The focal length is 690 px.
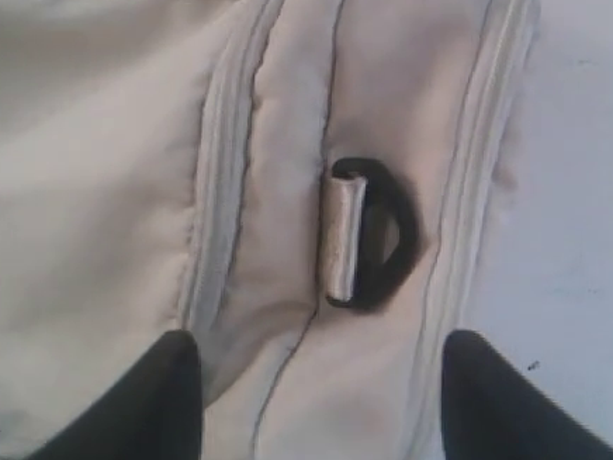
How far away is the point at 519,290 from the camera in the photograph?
37.6 cm

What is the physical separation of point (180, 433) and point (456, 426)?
4.3cm

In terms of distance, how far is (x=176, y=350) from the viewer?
11.0 cm

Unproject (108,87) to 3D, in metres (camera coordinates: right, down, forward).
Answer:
(-0.091, -0.066, 0.319)

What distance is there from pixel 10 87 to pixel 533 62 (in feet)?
0.964

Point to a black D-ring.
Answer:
(376, 234)

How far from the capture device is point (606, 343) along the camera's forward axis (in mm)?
369

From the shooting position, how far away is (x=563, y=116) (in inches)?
16.05

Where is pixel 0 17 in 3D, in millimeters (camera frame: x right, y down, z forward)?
(-144, -100, 326)

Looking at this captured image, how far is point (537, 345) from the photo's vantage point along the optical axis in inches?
14.47

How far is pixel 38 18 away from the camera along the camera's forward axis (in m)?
0.328

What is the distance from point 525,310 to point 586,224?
63 millimetres

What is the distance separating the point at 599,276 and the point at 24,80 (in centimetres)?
31.2

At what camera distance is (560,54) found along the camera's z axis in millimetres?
420

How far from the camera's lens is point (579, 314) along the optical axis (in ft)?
1.224

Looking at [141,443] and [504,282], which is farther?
[504,282]
